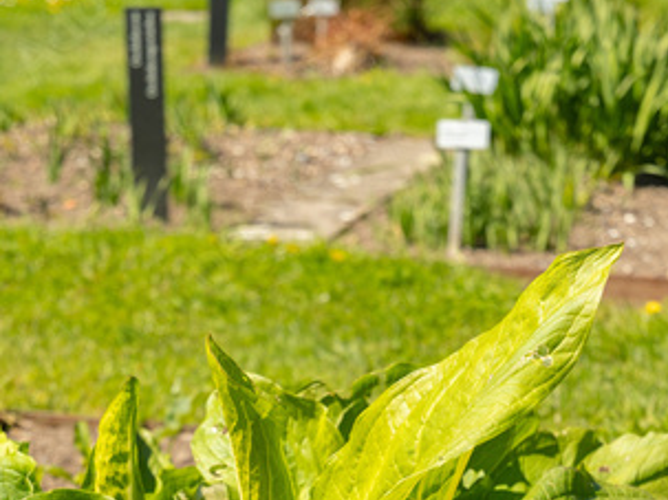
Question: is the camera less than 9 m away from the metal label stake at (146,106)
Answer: Yes.

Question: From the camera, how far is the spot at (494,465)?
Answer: 2.58 m.

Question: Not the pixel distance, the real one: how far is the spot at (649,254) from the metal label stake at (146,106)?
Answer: 1.33 m.

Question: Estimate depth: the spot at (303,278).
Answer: 4.38 m.

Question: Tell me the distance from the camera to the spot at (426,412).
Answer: 2.43 m.

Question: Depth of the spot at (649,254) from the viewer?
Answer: 4.74 m.

